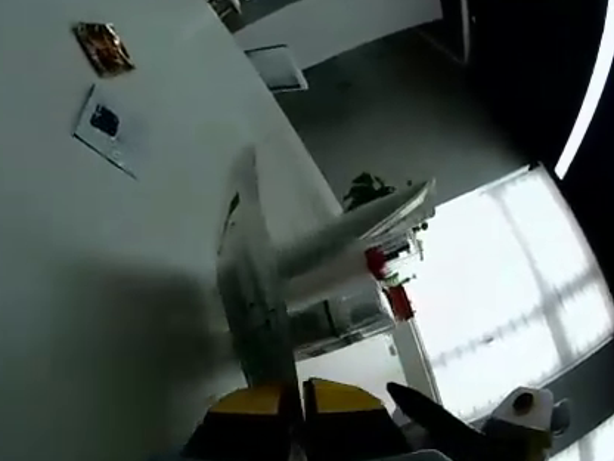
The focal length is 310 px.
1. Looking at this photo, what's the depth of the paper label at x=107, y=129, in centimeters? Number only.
18.4
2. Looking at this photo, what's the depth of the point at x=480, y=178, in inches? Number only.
99.3
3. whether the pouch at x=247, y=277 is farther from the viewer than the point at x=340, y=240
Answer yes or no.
No
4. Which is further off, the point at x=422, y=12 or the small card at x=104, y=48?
point at x=422, y=12
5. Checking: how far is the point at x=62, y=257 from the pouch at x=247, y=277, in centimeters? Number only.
9.9
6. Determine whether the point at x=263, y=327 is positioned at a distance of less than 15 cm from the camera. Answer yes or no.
Yes
